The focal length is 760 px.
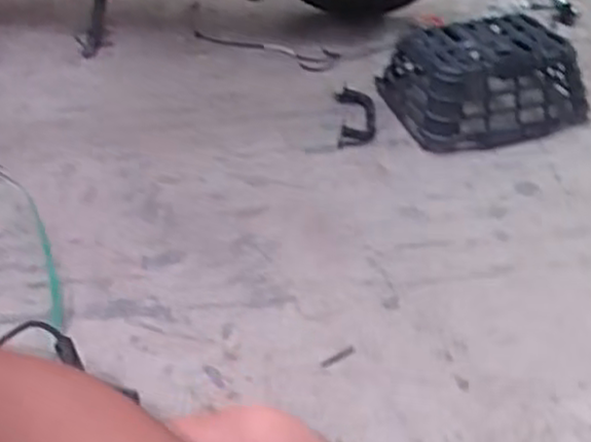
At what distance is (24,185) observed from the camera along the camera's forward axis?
115.3 cm

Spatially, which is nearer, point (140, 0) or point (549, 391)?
point (549, 391)

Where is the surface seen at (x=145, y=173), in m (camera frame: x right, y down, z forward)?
(-0.229, -0.073, 1.162)

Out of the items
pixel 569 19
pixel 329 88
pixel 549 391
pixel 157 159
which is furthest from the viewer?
pixel 569 19

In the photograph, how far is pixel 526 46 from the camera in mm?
1266

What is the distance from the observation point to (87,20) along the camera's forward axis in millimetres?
1538

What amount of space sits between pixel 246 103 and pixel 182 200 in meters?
0.242

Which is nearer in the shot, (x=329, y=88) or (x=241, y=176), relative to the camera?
(x=241, y=176)

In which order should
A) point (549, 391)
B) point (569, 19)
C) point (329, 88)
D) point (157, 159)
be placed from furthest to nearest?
1. point (569, 19)
2. point (329, 88)
3. point (157, 159)
4. point (549, 391)

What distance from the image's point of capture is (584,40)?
1.400 m

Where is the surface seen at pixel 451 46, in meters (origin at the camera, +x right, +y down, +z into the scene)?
(0.257, -0.287, 1.255)

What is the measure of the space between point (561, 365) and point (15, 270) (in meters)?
0.738

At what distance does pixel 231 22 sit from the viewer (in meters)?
1.479

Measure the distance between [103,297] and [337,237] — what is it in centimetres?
33.5

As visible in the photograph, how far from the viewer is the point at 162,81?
133.4 centimetres

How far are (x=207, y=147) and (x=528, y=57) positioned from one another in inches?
20.88

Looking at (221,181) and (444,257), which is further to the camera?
(221,181)

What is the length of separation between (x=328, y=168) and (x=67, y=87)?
51.2 cm

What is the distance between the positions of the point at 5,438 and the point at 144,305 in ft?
2.244

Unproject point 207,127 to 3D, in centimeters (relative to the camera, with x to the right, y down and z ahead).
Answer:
(-14.5, -15.3, 124.7)

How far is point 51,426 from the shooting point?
13.03 inches

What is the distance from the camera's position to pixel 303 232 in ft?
3.613

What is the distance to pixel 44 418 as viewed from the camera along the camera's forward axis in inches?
13.12
